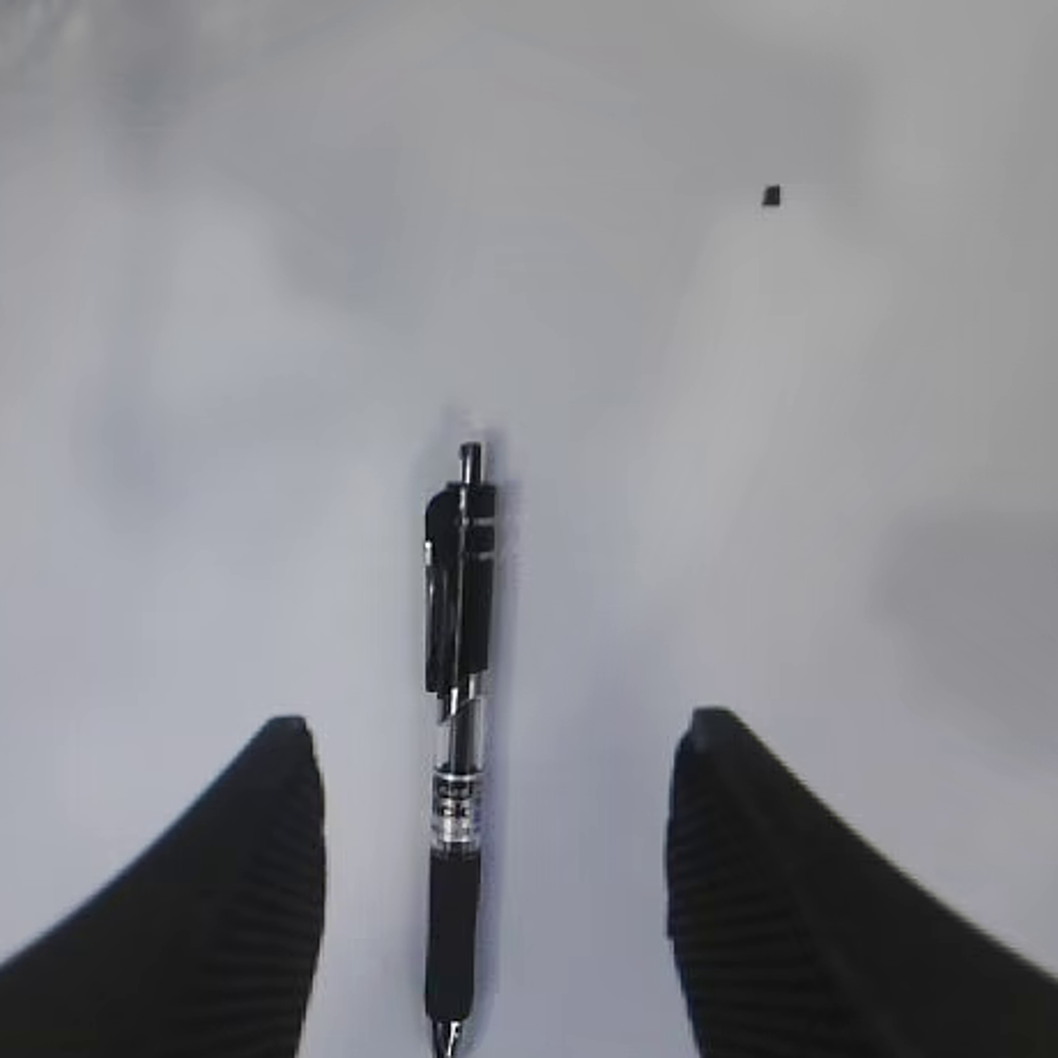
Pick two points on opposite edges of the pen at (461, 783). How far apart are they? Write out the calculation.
Physical span: about 13.9 cm
Endpoints: (461, 445), (461, 1043)
Span in pixels = 1043 - 445 = 598 px
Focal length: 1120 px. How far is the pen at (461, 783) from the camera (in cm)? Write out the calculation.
Depth = focal length * physical span / span in pixels = 1120 * 13.9 / 598 = 26.0 cm
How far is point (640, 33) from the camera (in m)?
0.247
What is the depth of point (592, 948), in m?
0.264
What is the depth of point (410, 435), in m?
0.255
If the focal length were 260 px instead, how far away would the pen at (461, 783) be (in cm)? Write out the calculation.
Depth = focal length * physical span / span in pixels = 260 * 13.9 / 598 = 6.0 cm
